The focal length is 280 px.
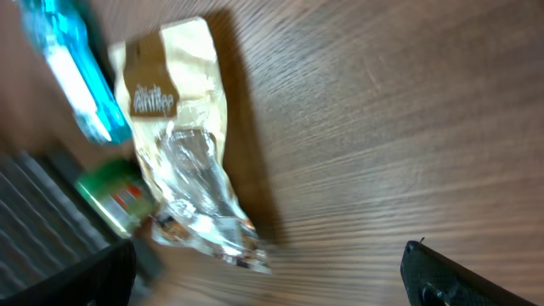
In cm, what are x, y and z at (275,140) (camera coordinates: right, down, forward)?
(0.5, -0.8, 20.4)

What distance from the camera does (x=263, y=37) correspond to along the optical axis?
0.17 m

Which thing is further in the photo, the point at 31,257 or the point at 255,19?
the point at 31,257

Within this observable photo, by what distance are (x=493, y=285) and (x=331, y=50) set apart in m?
0.12

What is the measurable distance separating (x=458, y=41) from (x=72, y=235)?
21.46 inches

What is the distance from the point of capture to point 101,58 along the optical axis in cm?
27.5

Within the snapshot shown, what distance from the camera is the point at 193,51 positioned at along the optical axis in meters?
0.19

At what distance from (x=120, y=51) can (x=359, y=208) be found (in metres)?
0.25

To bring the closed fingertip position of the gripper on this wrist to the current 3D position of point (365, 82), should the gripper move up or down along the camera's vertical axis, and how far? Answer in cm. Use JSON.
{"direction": "up", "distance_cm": 7.2}

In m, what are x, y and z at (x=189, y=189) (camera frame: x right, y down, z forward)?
(-0.077, 0.036, 0.263)

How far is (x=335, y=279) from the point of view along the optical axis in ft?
0.82

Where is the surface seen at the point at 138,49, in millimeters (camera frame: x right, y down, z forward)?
(-109, -86, 229)

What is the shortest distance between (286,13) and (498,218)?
0.524 feet

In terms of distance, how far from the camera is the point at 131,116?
0.813ft

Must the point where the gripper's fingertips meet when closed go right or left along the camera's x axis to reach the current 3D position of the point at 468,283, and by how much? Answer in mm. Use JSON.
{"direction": "right", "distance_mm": 47}

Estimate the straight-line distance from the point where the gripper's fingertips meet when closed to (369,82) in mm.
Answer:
104

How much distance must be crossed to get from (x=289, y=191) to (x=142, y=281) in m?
0.40

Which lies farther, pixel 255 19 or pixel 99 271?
pixel 255 19

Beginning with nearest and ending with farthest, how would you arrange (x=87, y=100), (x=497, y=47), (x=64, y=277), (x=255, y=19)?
1. (x=64, y=277)
2. (x=497, y=47)
3. (x=255, y=19)
4. (x=87, y=100)

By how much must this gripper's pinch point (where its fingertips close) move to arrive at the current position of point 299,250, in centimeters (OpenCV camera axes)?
(2.9, 5.7, 16.3)

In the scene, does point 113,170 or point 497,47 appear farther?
point 113,170

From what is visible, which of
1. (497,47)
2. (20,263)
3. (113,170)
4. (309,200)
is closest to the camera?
(497,47)

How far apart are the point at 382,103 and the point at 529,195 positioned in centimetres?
8.2

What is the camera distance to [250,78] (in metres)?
0.19

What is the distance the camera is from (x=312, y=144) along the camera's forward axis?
0.19 metres

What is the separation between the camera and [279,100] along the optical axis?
184mm

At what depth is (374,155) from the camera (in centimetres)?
16.7
